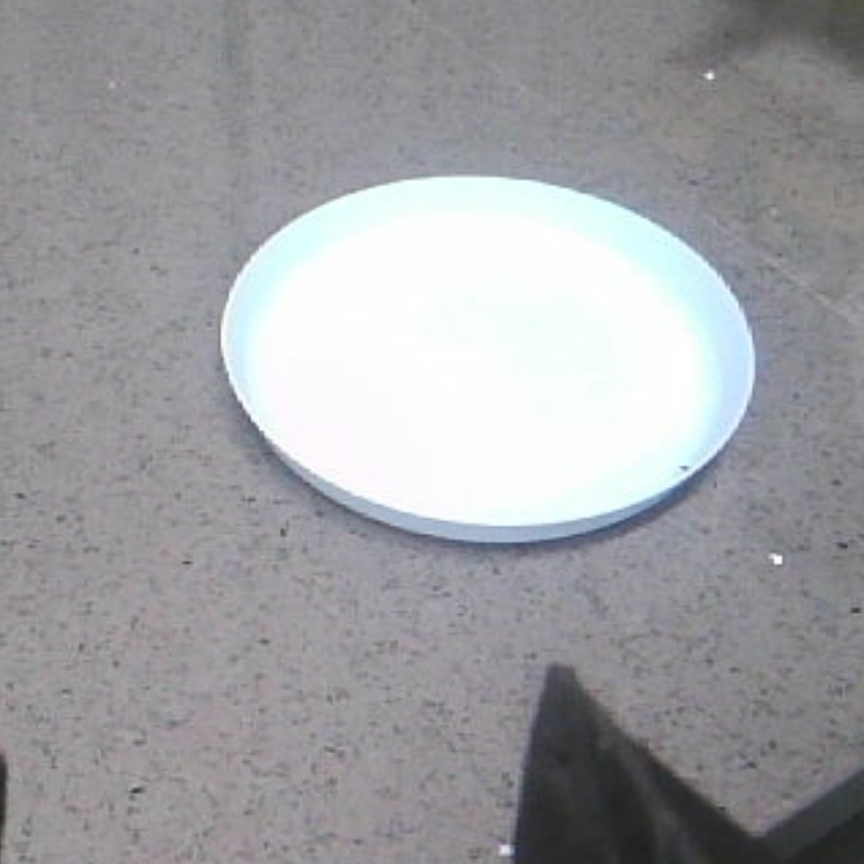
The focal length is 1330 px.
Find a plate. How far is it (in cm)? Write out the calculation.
Pixel: (491, 361)
Edge pixels: (224, 359), (753, 359)
Apparent size = 753 - 224 = 529 px
Real size ~ 18.0 cm
Distance from the camera = focal length * real size / apparent size = 1330 * 18.0 / 529 = 45.3 cm
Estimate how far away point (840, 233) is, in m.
0.526
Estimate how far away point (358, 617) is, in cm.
40.5
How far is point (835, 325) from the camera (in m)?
0.488
